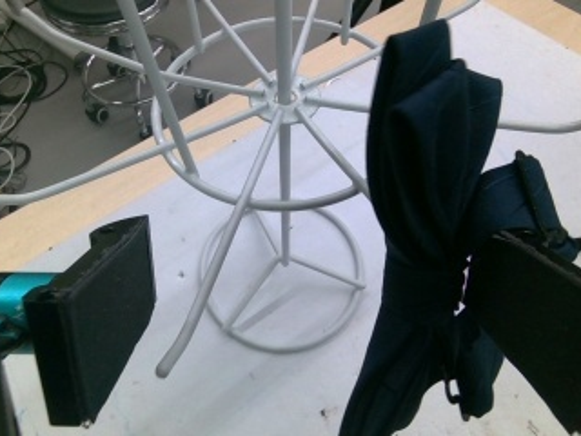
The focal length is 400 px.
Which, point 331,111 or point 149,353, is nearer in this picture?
point 149,353

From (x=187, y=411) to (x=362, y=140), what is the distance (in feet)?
0.96

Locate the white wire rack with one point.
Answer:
(280,182)

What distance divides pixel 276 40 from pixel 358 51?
0.40 m

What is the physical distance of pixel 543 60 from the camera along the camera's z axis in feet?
1.54

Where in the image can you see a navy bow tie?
[431,226]

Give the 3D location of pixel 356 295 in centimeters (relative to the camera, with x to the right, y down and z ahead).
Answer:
(5.3, 6.3, 32.4)

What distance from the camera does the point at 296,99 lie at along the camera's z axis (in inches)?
6.13

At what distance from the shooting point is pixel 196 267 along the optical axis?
335mm

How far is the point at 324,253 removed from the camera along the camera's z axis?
34.5 cm

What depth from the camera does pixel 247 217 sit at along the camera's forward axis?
1.182 ft

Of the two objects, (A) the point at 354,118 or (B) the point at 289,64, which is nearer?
(B) the point at 289,64

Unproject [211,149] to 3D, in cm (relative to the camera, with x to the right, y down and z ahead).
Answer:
(-8.2, -7.0, 40.3)

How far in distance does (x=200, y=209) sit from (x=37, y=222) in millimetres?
166

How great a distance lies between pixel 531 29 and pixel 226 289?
1.596ft

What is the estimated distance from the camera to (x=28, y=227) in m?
0.37

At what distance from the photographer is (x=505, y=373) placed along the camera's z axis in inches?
11.81

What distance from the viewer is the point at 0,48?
1.43 meters

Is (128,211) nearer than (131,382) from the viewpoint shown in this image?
No
